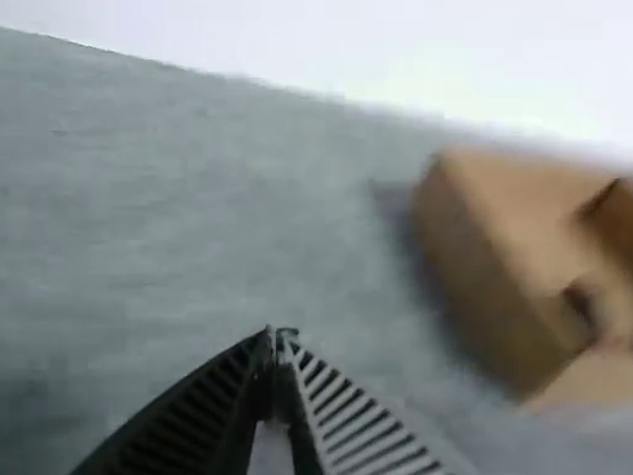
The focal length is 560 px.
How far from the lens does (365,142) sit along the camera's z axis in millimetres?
419

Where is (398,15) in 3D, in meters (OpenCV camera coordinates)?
(0.061, -0.165, 0.424)

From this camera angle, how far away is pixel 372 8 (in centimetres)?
41.9

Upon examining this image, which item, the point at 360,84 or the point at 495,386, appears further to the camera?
the point at 360,84

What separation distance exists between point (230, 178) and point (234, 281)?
8.9 centimetres

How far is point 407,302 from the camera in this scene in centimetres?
29.2

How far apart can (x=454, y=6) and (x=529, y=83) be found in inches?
3.82

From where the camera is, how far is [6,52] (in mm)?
374

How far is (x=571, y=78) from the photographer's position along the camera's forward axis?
469 mm

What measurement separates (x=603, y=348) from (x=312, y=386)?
0.251 m

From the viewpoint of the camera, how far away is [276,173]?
35.6 centimetres

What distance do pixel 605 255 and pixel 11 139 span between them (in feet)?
1.233

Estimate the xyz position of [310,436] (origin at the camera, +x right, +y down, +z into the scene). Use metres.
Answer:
(-0.001, 0.034, 0.093)

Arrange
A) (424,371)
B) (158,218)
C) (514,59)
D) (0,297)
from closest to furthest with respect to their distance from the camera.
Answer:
(0,297) → (424,371) → (158,218) → (514,59)

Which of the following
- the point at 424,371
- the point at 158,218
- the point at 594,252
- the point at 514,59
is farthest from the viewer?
the point at 514,59

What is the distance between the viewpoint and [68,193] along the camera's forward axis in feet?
0.948

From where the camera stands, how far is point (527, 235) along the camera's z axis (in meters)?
0.373

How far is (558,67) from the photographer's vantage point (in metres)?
0.461

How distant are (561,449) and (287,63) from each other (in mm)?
330

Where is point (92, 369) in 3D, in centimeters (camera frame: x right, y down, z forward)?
(-8.7, 5.1, 21.4)

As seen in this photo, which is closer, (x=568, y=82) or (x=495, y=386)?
(x=495, y=386)
